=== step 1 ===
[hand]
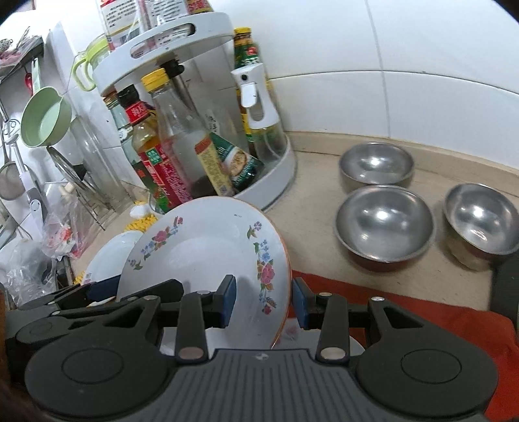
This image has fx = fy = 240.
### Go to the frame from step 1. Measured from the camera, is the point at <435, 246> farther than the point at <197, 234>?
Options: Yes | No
Yes

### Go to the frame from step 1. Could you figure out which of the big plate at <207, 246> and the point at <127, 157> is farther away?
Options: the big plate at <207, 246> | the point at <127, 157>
the point at <127, 157>

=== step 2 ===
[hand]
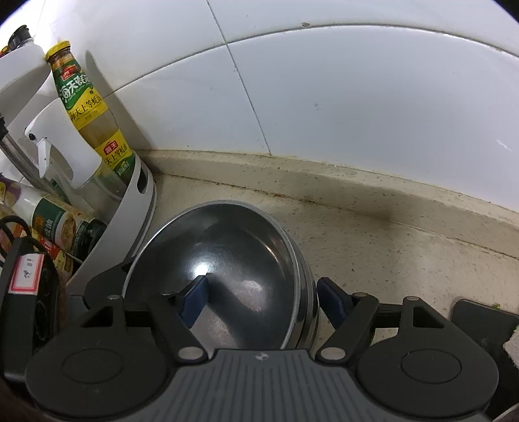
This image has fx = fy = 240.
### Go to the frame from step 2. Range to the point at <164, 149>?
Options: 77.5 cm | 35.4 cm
35.4 cm

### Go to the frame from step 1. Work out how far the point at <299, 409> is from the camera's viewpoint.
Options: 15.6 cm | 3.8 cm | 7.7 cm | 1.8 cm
3.8 cm

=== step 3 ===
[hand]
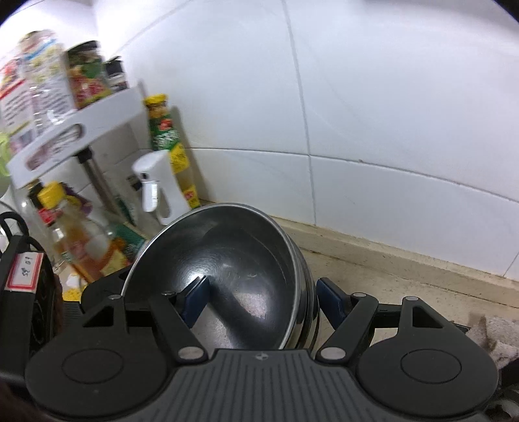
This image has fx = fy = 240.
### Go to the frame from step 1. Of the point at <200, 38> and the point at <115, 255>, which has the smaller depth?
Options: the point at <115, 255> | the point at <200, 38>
the point at <200, 38>

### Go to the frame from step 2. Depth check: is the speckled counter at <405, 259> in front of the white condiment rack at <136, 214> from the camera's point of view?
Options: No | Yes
Yes

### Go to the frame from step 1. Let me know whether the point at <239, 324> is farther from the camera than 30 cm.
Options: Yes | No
No

